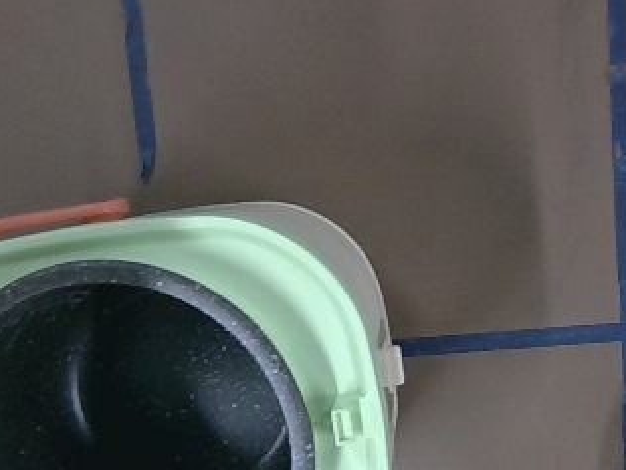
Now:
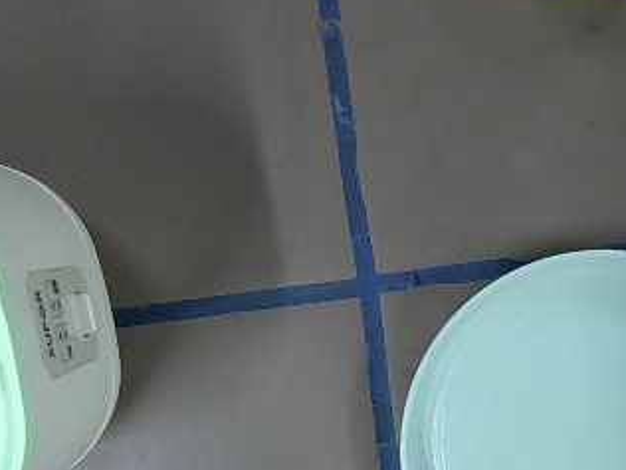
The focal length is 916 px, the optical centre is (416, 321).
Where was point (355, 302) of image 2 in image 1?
[616, 346]
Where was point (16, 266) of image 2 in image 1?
[372, 340]
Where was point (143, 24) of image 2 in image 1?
[430, 63]
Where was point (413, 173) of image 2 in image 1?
out of view
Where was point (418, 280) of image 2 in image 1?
out of view
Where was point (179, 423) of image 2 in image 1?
[435, 450]
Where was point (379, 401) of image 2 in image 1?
out of view
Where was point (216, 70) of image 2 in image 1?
[500, 112]
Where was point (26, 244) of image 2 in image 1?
[369, 311]
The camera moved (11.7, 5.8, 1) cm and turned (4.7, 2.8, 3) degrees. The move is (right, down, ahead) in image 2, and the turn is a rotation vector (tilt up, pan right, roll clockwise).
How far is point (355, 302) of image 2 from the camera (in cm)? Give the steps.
Same point in image 1: (616, 346)
Lens distortion: small
Corrected for the turn = (616, 346) rotated by (-4.7, -2.8, -3) degrees = (573, 412)
Shift in x = 573 - 355 = 218 px
Pixels from centre = 573 - 416 = 157 px
Depth = (focal length * move right - pixels from centre * move ahead) / shift = (916 * 11.7 - 157 * 1) / 218 = (10717.2 - 157) / 218 = 10560.2 / 218 = 48.4 cm
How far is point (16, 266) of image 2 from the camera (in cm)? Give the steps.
Same point in image 1: (372, 340)
Lens distortion: small
Corrected for the turn = (372, 340) rotated by (-4.7, -2.8, -3) degrees = (330, 419)
Shift in x = 330 - 16 = 314 px
Pixels from centre = 330 - 416 = -86 px
Depth = (focal length * move right - pixels from centre * move ahead) / shift = (916 * 11.7 - (-86) * 1) / 314 = (10717.2 - (-86)) / 314 = 10803.2 / 314 = 34.4 cm
